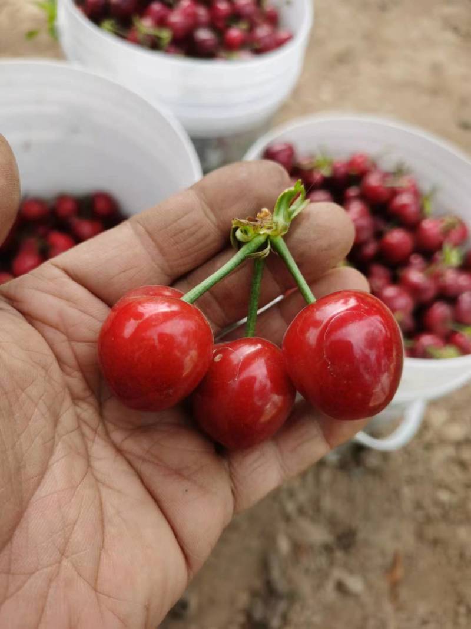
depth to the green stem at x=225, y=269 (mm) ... 215
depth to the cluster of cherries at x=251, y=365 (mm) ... 208
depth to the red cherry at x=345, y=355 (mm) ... 200
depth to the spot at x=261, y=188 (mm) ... 234
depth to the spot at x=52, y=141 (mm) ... 300
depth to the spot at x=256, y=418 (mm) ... 208
